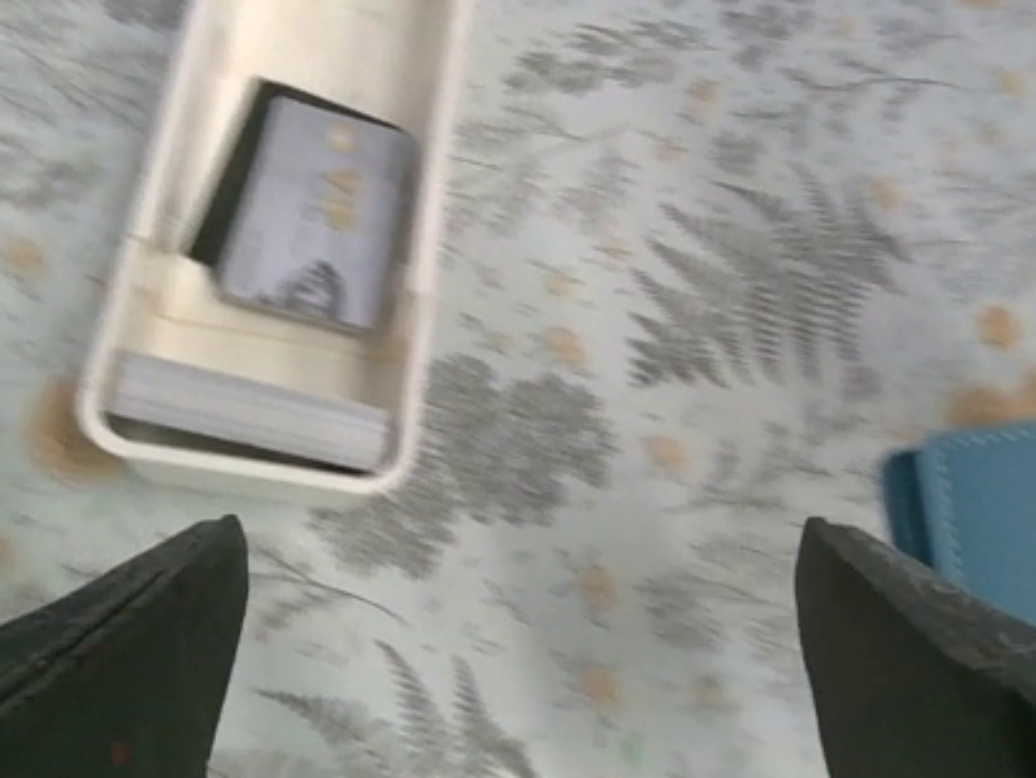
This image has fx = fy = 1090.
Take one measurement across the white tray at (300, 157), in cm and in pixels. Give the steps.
Actual size: about 9.5 cm
Opposite edges: (159, 119), (442, 197)
Size in the image = sqrt((442 - 159)^2 + (197 - 119)^2) = 294 px
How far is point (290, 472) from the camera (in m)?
0.327
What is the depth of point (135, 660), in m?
0.108
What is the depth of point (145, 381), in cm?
32.7
